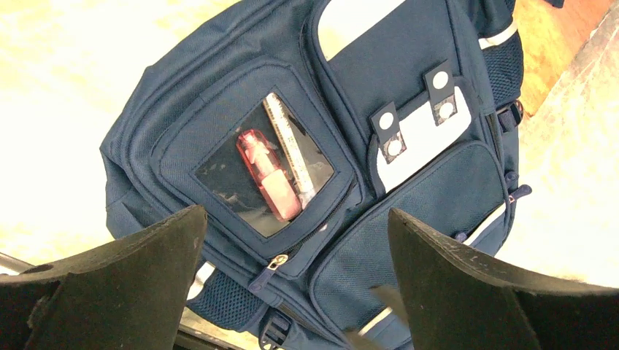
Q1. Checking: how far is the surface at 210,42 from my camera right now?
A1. It's about 20.4 centimeters away.

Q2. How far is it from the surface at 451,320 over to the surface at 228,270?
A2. Around 21.0 centimeters.

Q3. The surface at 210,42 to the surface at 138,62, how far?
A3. The distance is about 7.6 centimeters.

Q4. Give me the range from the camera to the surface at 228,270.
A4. Maybe 26.0 centimeters.

